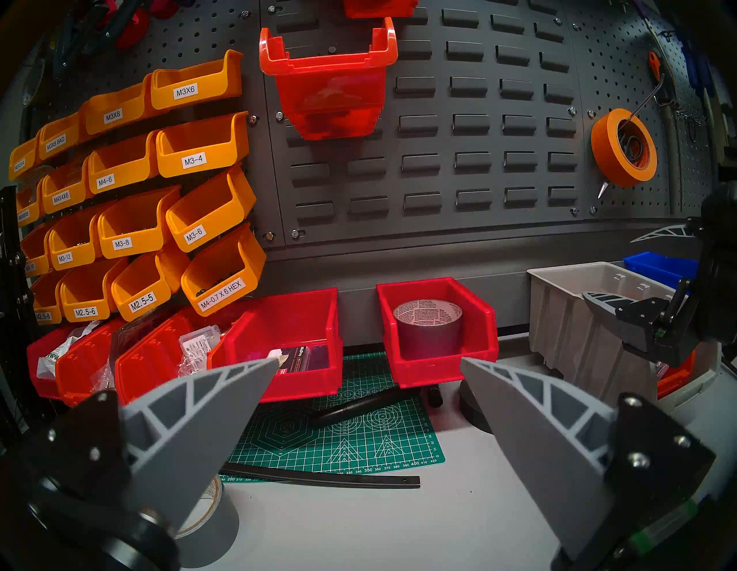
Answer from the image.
### Find the distance between point x=440, y=139 and the camera.
In this image, the depth of point x=440, y=139 is roughly 35.7cm.

### depth from camera for point x=123, y=362
Point x=123, y=362 is at a depth of 22.9cm.

### Tell me whether point x=481, y=475 is closer to the camera than point x=576, y=66.
Yes.

### Point x=263, y=173 or point x=229, y=411, farther from camera?
As for point x=263, y=173 and point x=229, y=411, the farther away is point x=263, y=173.

### Work out how far point x=449, y=248 is from the camera's viewpoint.
The distance between the lens and point x=449, y=248 is 42.9cm.

### how far apart point x=229, y=411 and point x=576, y=66
From point x=229, y=411 to point x=576, y=66 it is 58.0cm.

### Next, the distance between point x=123, y=362 and point x=263, y=173.
A string stretched from point x=123, y=362 to point x=263, y=173 would measure 27.0cm.

### Judging from the image, how far is point x=440, y=139 from point x=481, y=475?
The real-world distance between point x=440, y=139 and point x=481, y=475 is approximately 39.9cm.

